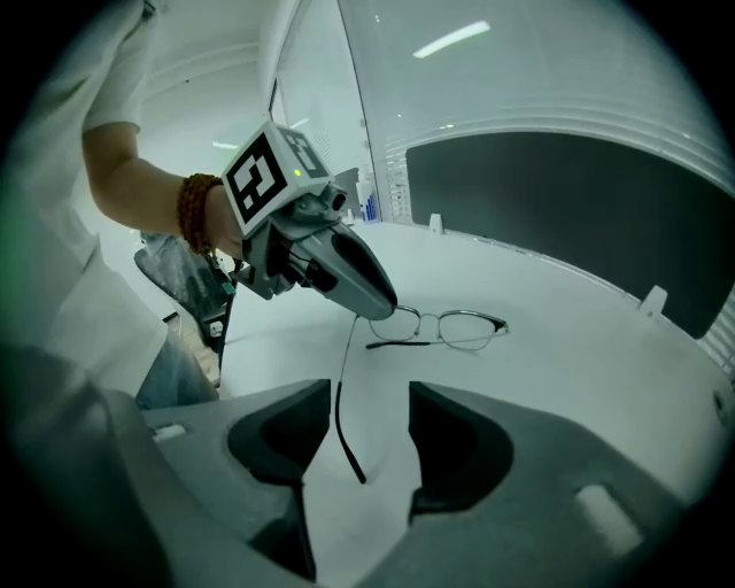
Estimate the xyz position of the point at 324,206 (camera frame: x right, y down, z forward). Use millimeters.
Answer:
(-41, -80, 146)

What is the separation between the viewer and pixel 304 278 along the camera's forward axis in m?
0.146

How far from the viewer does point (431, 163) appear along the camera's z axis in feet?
1.259

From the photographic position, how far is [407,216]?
580mm

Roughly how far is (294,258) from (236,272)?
95 millimetres

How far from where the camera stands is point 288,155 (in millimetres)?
92

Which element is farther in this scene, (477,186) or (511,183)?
(477,186)

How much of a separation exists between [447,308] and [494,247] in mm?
253

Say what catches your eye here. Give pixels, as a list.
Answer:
- glasses [339, 416]
- dark panel [574, 196]

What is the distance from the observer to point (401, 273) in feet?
1.077

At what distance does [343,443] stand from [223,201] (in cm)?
23.2

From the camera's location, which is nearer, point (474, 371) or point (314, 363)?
point (474, 371)

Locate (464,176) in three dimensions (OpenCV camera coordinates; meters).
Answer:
(0.223, -0.275, 0.330)

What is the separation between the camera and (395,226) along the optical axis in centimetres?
60.9

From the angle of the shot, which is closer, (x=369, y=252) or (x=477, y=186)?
(x=369, y=252)

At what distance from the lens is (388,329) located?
22.0cm

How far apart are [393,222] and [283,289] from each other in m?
0.601

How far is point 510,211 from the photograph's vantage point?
0.282 metres
